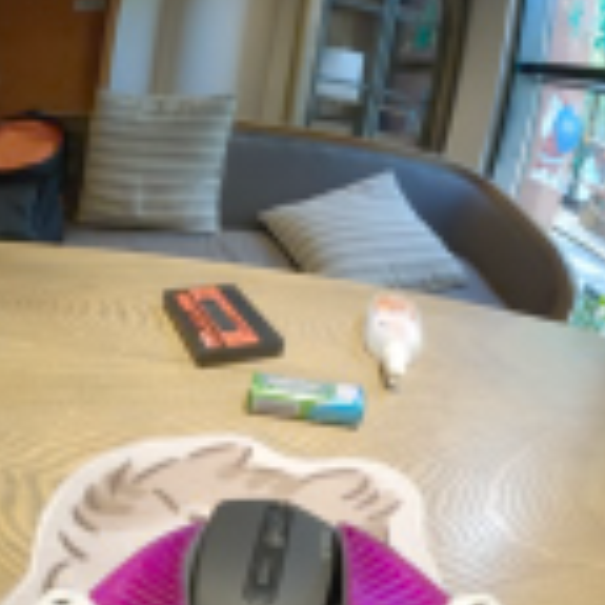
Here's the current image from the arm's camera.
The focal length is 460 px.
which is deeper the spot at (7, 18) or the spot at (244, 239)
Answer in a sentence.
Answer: Between the spot at (244, 239) and the spot at (7, 18), the one that lies farther from the camera is the spot at (7, 18).
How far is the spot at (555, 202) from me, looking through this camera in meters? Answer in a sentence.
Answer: The estimated depth of the spot at (555, 202) from the camera is 1.68 metres.
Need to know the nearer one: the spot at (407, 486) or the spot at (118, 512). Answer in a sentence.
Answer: Checking the spot at (407, 486) against the spot at (118, 512), the one with less depth is the spot at (118, 512).
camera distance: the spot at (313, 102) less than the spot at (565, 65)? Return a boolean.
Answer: false
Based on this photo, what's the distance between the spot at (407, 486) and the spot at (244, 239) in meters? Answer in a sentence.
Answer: Between the spot at (407, 486) and the spot at (244, 239), the distance is 1.11 metres.
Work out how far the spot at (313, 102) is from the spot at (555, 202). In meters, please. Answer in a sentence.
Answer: Measured point to point, the spot at (313, 102) and the spot at (555, 202) are 1.27 metres apart.
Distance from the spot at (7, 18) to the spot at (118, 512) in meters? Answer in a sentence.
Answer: The spot at (118, 512) and the spot at (7, 18) sit about 3.15 metres from each other.
